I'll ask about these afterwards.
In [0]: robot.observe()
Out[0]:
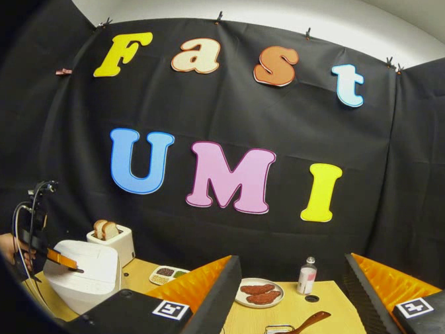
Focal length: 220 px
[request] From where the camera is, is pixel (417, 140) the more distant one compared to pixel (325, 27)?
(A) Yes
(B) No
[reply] (B) No
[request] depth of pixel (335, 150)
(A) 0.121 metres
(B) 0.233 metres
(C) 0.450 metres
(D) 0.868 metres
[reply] (D) 0.868 metres
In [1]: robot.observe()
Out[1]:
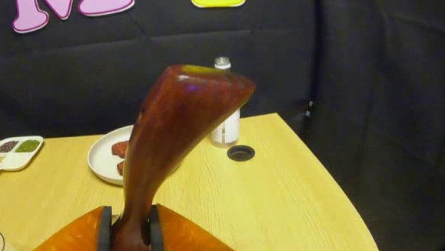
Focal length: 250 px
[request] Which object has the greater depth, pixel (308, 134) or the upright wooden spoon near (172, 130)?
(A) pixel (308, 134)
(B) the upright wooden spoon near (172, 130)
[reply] (A) pixel (308, 134)
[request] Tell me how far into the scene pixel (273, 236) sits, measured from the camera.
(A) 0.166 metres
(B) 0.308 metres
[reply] (B) 0.308 metres
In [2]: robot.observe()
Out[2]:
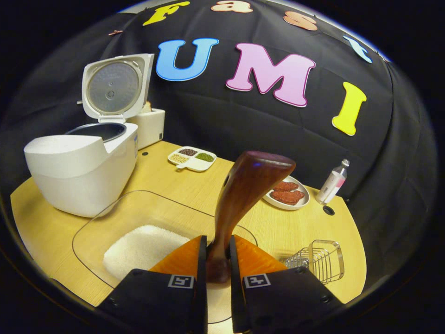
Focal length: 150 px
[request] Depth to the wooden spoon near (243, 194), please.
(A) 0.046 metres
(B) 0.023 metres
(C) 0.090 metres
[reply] (C) 0.090 metres
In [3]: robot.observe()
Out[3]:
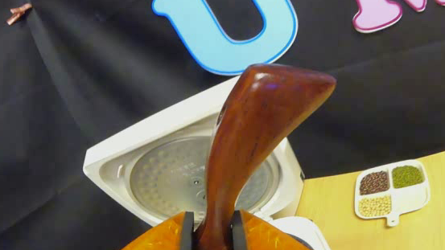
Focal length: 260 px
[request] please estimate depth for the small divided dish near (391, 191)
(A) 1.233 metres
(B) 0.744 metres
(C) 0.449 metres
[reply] (C) 0.449 metres
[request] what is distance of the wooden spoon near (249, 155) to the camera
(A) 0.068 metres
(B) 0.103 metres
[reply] (B) 0.103 metres
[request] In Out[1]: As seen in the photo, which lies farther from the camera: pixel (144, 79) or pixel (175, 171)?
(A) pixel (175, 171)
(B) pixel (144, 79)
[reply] (B) pixel (144, 79)
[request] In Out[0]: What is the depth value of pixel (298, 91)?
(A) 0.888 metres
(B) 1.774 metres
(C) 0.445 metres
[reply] (A) 0.888 metres
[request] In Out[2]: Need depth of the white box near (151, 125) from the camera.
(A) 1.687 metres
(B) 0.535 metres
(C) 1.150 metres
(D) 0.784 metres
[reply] (B) 0.535 metres
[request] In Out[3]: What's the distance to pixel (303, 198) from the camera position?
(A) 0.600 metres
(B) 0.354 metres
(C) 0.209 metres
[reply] (A) 0.600 metres
